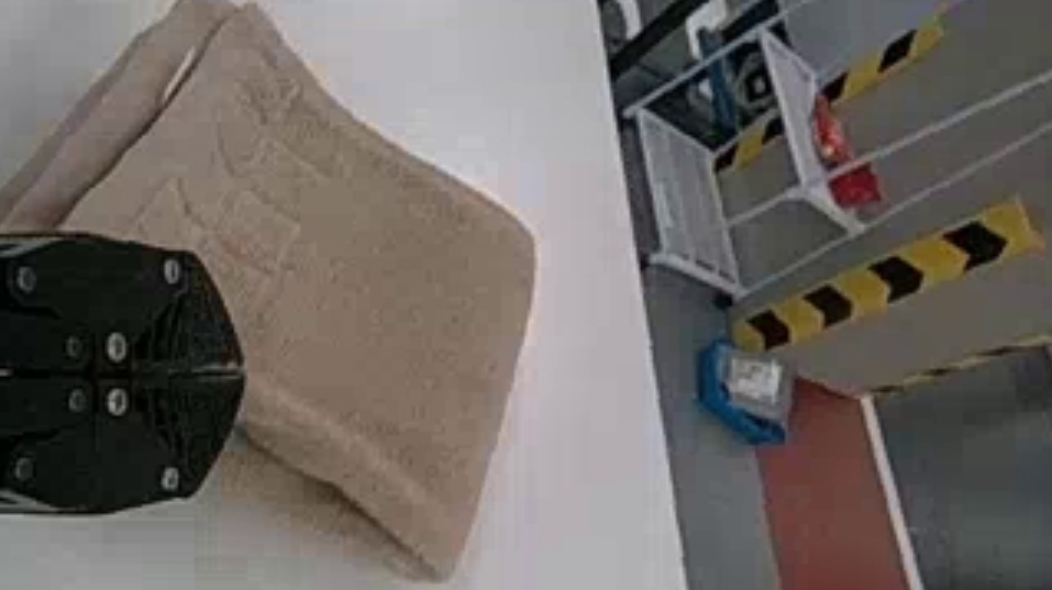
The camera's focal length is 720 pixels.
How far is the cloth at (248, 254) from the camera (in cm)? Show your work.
Physical size ~ 20.0 cm
Endpoints: (75, 113), (489, 451)
Size in pixels = sqrt((489 - 75)**2 + (451 - 113)**2) = 534 px
Distance = focal length * physical size / size in pixels = 720 * 20.0 / 534 = 27.0 cm
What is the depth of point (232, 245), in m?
0.268
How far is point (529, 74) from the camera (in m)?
0.498
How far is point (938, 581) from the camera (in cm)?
269.7
